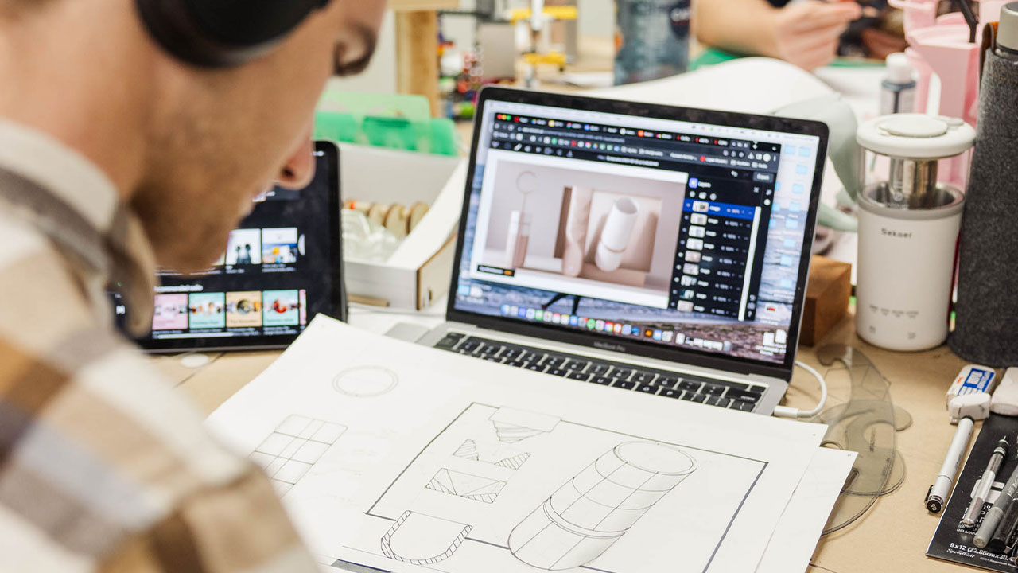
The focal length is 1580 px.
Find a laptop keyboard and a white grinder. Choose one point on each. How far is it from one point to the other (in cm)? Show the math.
Laptop keyboard: at (609, 372), depth ≈ 128.9 cm
White grinder: at (909, 231), depth ≈ 130.6 cm
Offset across the image ≈ 27.5 cm
Depth offset = 130.6 - 128.9 = 1.7 cm
Distance = √(offset across the image² + depth offset²) = √(27.5² + 1.7²) = 27.6 cm
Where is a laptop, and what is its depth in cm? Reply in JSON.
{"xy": [635, 247], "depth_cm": 130.9}
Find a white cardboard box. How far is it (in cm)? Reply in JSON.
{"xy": [425, 242], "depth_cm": 144.3}
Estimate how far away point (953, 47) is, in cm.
141.3
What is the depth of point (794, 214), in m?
1.27
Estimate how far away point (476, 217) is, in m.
1.37
